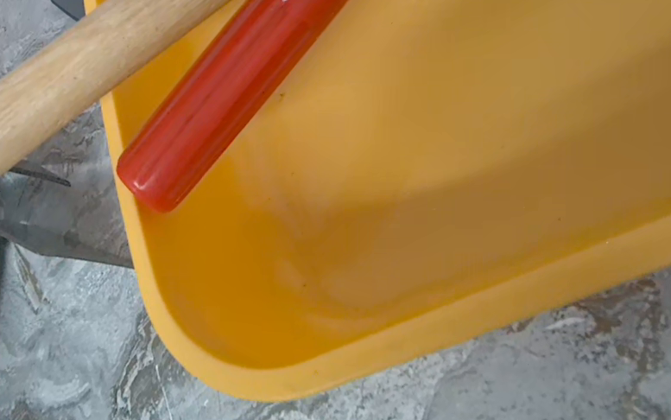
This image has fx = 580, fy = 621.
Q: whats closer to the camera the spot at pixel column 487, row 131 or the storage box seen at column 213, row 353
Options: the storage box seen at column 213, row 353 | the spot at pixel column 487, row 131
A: the storage box seen at column 213, row 353
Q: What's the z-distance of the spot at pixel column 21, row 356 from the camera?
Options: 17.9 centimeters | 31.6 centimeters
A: 31.6 centimeters
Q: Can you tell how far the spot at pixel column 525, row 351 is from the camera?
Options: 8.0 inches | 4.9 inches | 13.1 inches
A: 8.0 inches
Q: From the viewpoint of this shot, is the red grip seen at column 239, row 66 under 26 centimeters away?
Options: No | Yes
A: Yes
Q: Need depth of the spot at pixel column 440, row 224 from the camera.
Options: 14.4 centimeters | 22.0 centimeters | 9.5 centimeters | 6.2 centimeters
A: 22.0 centimeters
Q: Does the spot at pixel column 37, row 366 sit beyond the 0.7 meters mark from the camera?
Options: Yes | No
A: No
